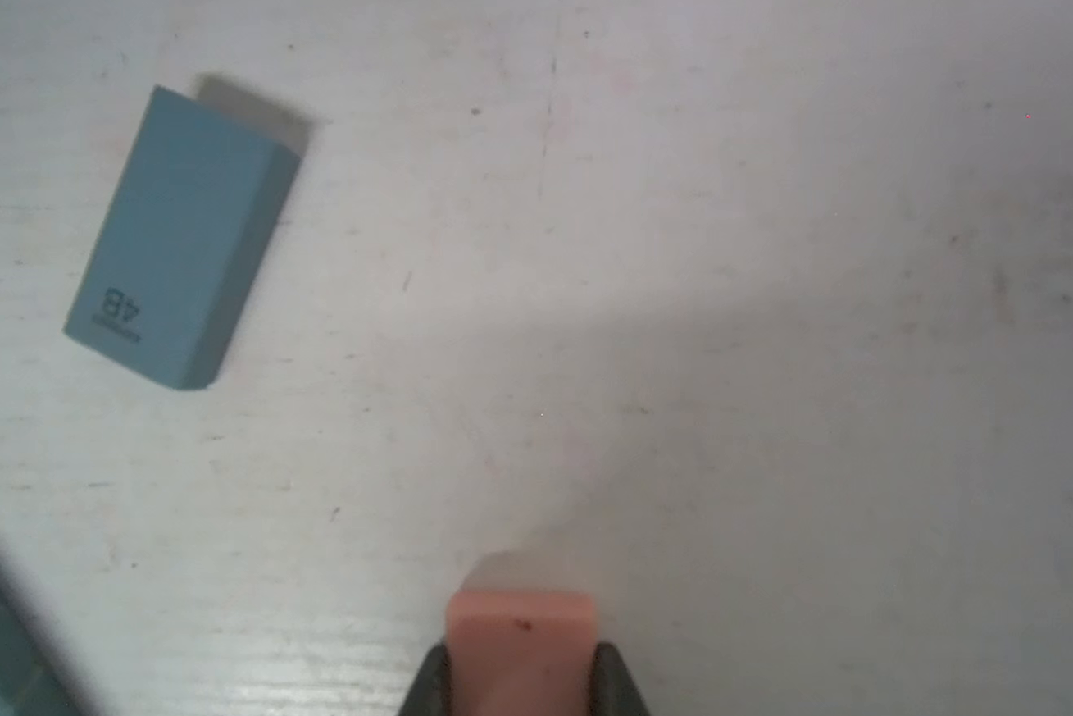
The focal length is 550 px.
When handing tools across in bottom-to-top image order, which of the blue eraser at column 206, row 177 or the pink eraser at column 518, row 636 passes over first?
A: the blue eraser B: the pink eraser
-> B
If the picture were flipped upside down, would the pink eraser at column 518, row 636 be above the blue eraser at column 206, row 177?
A: no B: yes
-> B
In standard image coordinates, is the x value of the blue eraser at column 206, row 177 less than half the image width?
A: no B: yes
-> B
